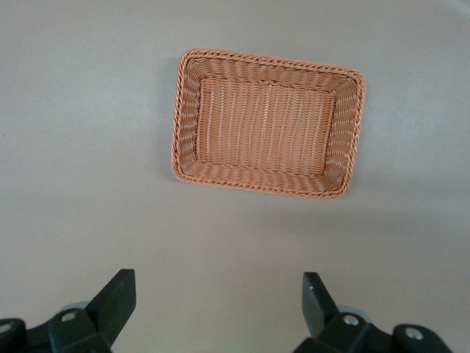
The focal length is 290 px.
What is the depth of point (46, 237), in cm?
62.2
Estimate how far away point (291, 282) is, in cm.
64.1
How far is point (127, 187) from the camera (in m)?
0.607
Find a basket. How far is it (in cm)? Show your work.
Position in the image: (266, 124)
Edge pixels: (175, 112), (358, 136)
Size in the image = sqrt((358 - 175)**2 + (136 - 112)**2) = 185 px
Real size ~ 34.4 cm
Distance from the camera = focal length * real size / size in the image = 290 * 34.4 / 185 = 53.9 cm
